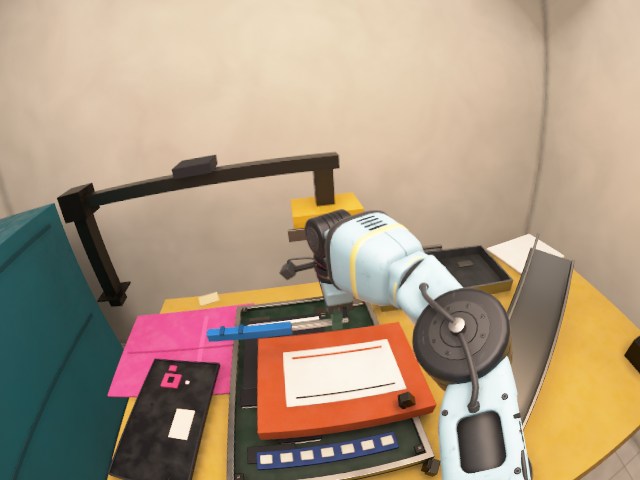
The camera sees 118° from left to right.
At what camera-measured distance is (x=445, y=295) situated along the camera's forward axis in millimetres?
285

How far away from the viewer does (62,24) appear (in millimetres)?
859

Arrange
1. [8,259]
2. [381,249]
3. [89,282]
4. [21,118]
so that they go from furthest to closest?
[89,282], [21,118], [8,259], [381,249]

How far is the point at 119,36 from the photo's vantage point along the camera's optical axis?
976mm

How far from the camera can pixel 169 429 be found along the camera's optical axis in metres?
0.55

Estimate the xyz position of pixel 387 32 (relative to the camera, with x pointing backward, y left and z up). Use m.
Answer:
(-1.150, -0.301, 0.927)

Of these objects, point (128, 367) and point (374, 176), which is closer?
point (128, 367)

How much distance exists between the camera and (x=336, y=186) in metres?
1.47

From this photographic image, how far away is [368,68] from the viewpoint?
1224 mm

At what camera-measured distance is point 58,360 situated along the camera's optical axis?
85.7 centimetres

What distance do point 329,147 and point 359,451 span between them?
3.968ft

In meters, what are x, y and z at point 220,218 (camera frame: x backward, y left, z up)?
(-1.467, 0.488, 0.105)

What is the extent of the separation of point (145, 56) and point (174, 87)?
0.21 meters

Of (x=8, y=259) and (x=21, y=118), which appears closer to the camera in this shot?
(x=8, y=259)

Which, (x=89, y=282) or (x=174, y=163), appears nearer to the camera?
(x=174, y=163)

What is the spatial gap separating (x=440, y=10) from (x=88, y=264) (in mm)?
2314

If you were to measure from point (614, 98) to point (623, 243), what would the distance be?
0.69 meters

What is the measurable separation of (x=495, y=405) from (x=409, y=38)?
1.46m

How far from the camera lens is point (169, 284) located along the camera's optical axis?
1.60m

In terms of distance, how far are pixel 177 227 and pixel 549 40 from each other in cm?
230.4

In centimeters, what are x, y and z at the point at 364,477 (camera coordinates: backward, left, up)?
(-45.9, -8.3, -44.5)

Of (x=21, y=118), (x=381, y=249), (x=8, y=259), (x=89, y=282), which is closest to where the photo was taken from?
(x=381, y=249)

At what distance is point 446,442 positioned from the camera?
0.20 metres
